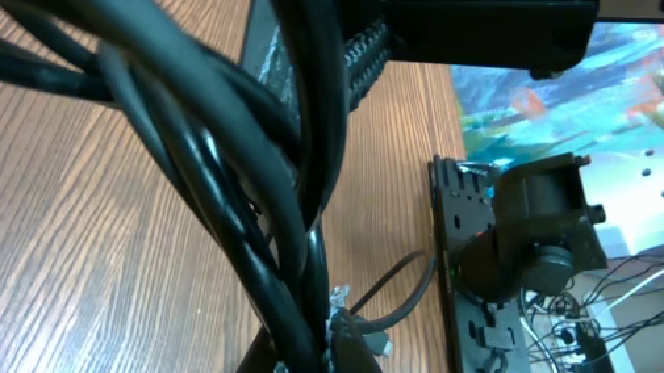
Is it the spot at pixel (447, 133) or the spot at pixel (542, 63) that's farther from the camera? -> the spot at pixel (447, 133)
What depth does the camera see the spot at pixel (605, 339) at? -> roughly 137.5 cm
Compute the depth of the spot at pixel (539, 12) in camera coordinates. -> roughly 10.5 cm
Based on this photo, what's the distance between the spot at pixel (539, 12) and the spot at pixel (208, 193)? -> roughly 9.1 cm
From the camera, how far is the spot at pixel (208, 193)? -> roughly 6.7 cm
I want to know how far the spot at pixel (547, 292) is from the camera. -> roughly 32.6 cm
